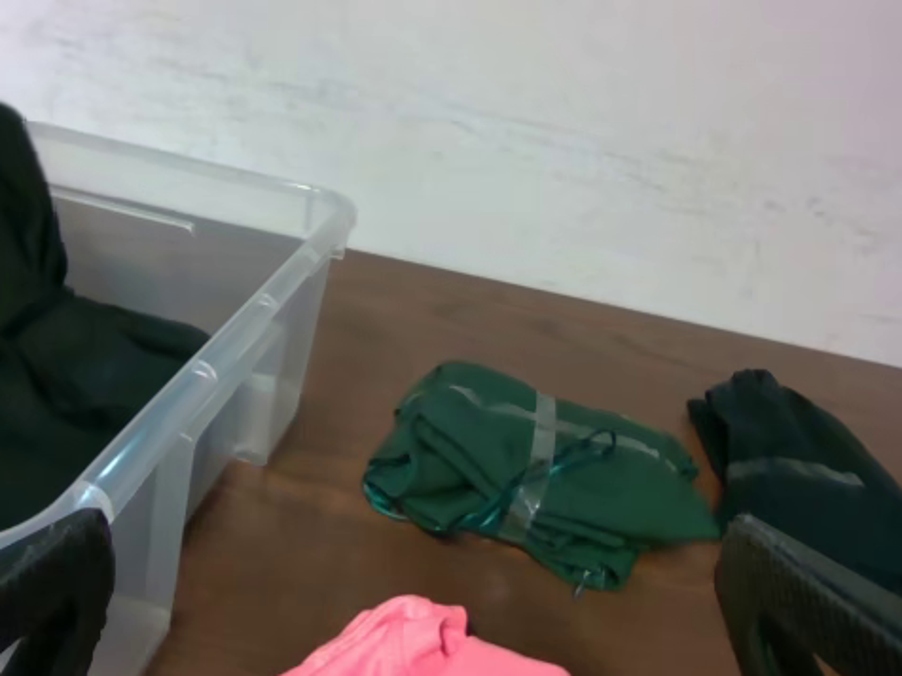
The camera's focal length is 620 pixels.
the green garment at [542, 476] left/right of gripper: right
the green garment at [542, 476] depth (from camera) (mm): 313
